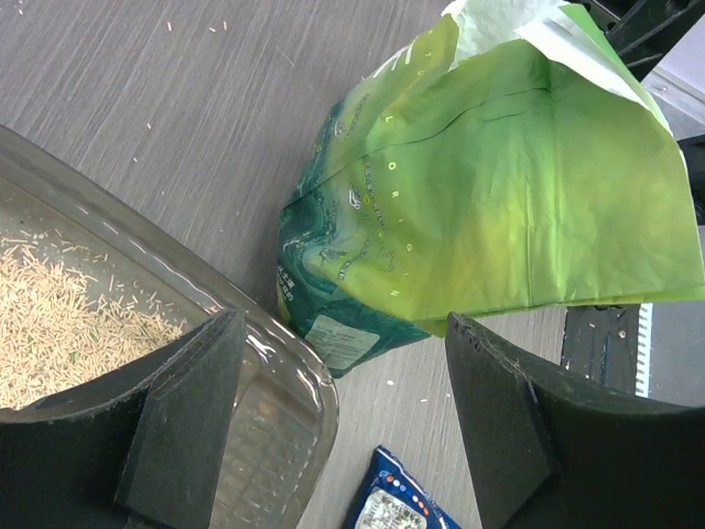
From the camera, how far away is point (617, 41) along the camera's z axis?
0.22 m

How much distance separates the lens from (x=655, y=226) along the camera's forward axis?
0.14 m

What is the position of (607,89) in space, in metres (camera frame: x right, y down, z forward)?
(0.082, -0.057, 0.138)

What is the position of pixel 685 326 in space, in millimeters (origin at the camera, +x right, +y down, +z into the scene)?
(426, 77, 548)

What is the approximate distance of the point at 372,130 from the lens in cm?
22.2

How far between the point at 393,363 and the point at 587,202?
0.923ft

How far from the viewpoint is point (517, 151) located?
0.541 feet

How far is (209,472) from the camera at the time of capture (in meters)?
0.11

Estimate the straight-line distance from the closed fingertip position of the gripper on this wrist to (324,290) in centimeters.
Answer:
10.7

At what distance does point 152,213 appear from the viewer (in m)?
0.36

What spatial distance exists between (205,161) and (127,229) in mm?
136

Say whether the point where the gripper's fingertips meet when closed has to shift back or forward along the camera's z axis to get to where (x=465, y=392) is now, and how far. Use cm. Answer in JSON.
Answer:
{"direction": "back", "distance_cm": 2.6}

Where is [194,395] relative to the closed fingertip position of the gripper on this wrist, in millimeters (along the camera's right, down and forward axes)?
(-34, 12, -49)

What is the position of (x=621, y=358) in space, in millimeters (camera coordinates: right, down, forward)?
(312, 107, 498)

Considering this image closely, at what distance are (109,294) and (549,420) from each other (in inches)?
13.38

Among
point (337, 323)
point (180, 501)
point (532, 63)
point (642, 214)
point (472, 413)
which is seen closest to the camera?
point (180, 501)

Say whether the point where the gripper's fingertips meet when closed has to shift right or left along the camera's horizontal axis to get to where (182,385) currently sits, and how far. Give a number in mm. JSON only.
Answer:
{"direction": "left", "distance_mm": 34}

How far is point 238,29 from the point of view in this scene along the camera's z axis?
1.404ft

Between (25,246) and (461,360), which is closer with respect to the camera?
(461,360)

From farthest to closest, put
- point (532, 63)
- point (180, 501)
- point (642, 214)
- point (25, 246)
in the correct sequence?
1. point (25, 246)
2. point (532, 63)
3. point (642, 214)
4. point (180, 501)

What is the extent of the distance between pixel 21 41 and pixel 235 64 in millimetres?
173

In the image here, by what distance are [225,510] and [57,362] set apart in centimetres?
16.3

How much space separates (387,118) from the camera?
218 millimetres

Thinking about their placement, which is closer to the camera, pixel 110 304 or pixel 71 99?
pixel 110 304

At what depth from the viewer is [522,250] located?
156mm

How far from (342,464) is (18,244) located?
0.31 metres

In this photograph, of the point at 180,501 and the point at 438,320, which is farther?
the point at 438,320
